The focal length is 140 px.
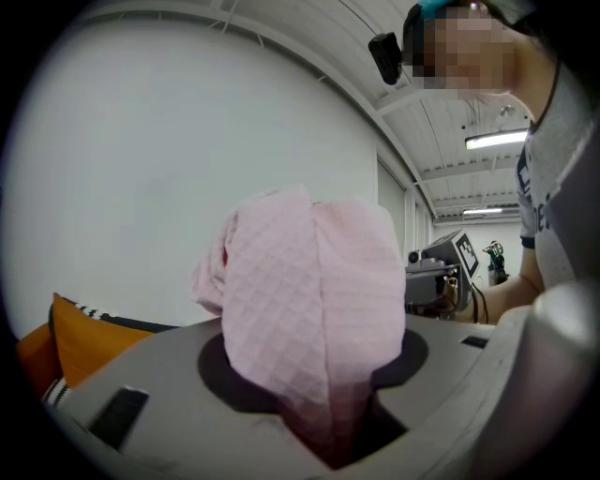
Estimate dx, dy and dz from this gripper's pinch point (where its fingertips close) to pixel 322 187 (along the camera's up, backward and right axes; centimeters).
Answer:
(42.1, -86.9, 13.3)

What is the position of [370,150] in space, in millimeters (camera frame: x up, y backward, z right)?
(1048, -1437, 816)

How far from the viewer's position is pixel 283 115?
2.657 ft

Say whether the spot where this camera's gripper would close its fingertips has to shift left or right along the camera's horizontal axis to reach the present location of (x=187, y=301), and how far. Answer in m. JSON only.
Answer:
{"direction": "left", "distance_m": 0.534}

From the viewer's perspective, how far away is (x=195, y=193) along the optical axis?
55.5 cm

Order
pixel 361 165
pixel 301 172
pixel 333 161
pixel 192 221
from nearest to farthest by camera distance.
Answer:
pixel 192 221, pixel 301 172, pixel 333 161, pixel 361 165

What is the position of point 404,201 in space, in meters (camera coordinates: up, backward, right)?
(0.744, -2.440, 2.053)

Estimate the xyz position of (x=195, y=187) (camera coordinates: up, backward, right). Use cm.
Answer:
(24.1, -55.4, -50.4)

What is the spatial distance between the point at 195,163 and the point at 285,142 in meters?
0.561

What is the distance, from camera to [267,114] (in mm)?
746

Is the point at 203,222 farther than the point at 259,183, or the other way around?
the point at 259,183

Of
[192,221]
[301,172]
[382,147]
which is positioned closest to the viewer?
[192,221]

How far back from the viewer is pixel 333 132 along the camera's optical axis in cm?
108.0

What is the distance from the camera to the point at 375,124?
1536mm

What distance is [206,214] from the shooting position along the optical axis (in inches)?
23.01

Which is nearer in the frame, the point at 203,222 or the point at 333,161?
the point at 203,222

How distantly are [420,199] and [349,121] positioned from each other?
8.823ft

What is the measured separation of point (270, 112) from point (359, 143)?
101.2cm

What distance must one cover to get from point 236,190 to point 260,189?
0.126 metres

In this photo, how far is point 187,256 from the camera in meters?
0.531

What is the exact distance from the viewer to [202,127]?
54.5 centimetres

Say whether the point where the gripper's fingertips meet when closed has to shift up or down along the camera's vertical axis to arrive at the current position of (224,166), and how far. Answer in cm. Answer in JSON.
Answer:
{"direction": "up", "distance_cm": 42.2}

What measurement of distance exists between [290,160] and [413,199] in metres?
2.774

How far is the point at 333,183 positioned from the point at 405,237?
2.209 m

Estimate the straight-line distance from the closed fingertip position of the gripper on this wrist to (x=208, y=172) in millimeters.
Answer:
766

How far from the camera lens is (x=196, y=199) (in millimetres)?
558

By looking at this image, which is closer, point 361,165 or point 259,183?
point 259,183
